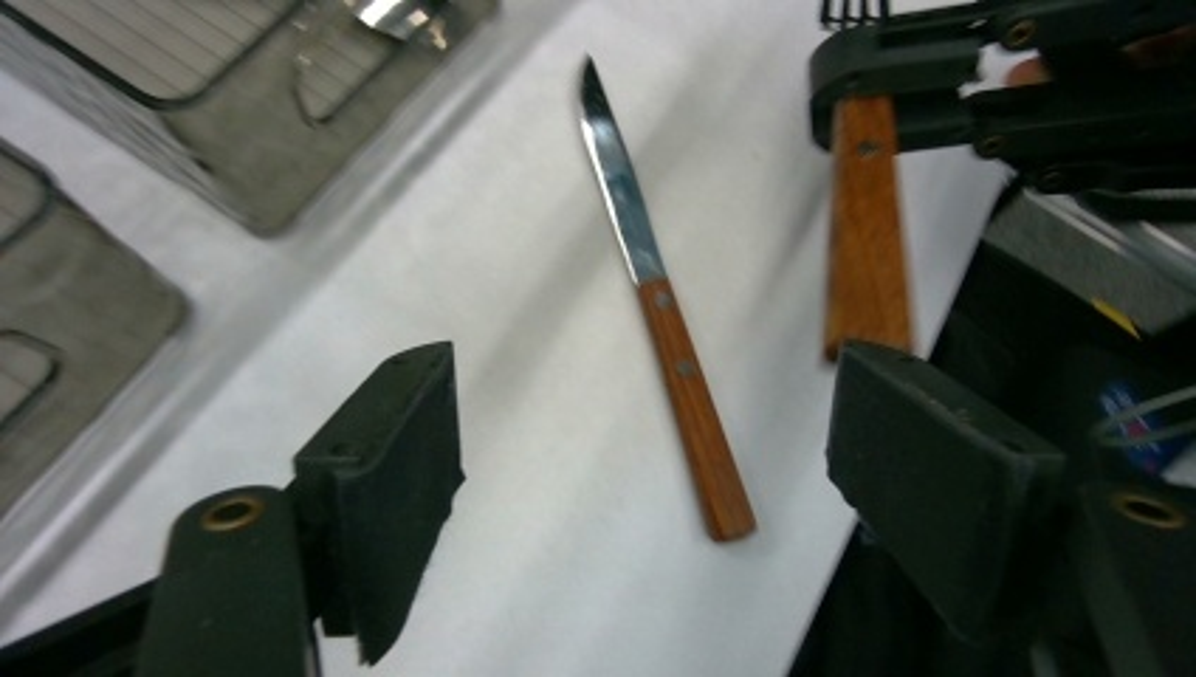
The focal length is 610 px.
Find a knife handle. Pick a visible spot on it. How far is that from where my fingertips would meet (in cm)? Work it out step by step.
Where the fingertips would meet: at (649, 379), depth: about 11.4 cm
Knife handle: at (729, 514), depth: about 20.9 cm
Forward = object depth - fingertip depth = 20.9 - 11.4 = 9.5 cm
Right of the fingertips: about 3.5 cm
Down from the fingertips: about 5.3 cm
Straight-line distance = sqrt(forward^2 + right^2 + down^2) = sqrt(9.5^2 + 3.5^2 + 5.3^2) = 11.4 cm
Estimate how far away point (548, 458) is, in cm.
21.7
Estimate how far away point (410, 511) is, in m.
0.08
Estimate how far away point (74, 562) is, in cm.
18.4
